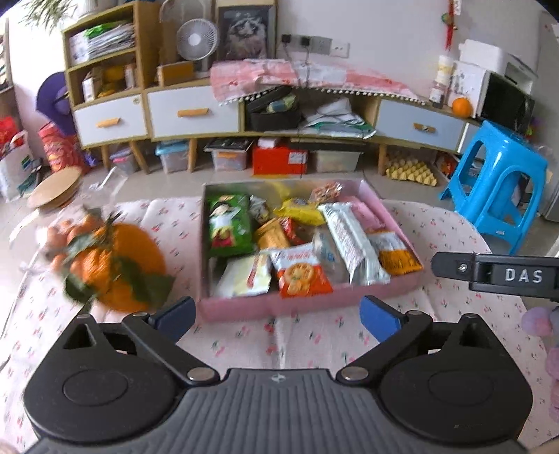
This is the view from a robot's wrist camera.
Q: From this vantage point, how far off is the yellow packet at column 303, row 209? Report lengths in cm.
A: 33.0 centimeters.
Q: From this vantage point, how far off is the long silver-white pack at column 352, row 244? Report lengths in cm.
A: 26.2 centimeters.
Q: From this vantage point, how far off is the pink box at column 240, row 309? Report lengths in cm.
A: 24.1 centimeters.
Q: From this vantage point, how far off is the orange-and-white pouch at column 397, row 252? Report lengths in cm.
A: 27.3 centimeters.
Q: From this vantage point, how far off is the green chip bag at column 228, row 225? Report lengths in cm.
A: 29.5 centimeters.
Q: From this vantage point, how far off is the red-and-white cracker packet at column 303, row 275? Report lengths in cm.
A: 25.0 centimeters.
